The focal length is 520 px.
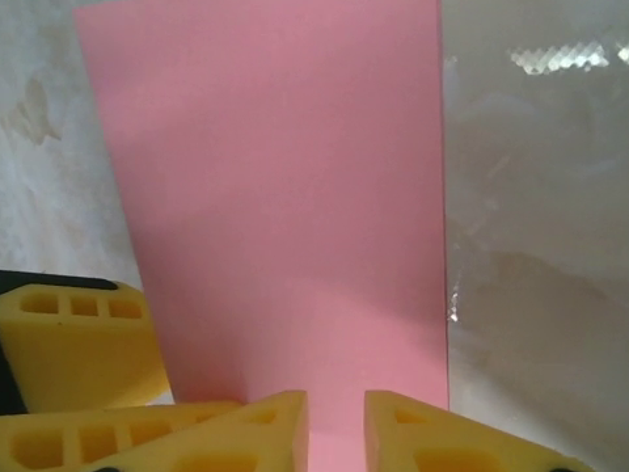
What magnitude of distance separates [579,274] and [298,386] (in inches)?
2.81

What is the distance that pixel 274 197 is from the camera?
10.8 cm

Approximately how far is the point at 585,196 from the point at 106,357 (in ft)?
0.423

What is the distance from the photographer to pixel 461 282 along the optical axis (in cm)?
9.4

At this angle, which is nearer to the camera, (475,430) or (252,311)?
(475,430)

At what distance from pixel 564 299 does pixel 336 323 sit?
0.049 m

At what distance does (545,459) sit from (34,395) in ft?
0.424

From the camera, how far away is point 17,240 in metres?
0.304

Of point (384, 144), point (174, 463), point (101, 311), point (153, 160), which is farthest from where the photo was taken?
point (101, 311)

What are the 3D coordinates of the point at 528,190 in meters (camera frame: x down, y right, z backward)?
(-0.007, 0.034, -0.080)

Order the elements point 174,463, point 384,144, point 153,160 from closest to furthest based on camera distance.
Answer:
point 174,463 < point 384,144 < point 153,160

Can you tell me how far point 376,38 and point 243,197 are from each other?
4.4cm

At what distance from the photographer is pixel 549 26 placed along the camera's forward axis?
0.070m

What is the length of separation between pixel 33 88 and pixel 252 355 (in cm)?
16.1

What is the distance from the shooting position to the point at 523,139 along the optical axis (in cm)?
7.8

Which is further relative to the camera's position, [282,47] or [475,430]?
[282,47]

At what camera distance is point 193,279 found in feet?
0.411

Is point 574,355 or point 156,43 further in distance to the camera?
point 156,43

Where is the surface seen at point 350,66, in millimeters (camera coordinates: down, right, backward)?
(-31, 7, -92)

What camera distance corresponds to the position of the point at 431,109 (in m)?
0.087

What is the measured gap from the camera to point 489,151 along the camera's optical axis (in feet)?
0.270

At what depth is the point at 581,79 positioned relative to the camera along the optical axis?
0.227 ft

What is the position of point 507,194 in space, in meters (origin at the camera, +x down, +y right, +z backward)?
(-0.007, 0.031, -0.082)
